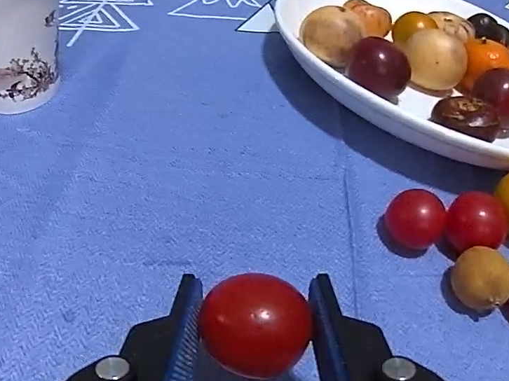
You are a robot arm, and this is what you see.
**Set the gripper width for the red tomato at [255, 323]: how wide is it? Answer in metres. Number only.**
0.028

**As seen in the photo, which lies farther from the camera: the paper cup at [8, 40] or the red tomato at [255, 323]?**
paper cup

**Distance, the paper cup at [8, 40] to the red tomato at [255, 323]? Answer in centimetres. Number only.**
19.4

